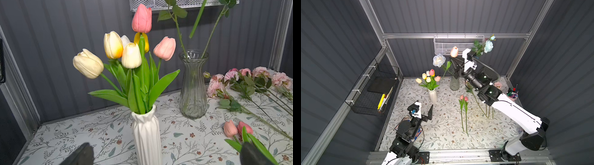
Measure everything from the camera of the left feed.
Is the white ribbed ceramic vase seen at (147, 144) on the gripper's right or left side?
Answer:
left
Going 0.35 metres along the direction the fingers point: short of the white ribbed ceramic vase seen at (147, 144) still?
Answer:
no
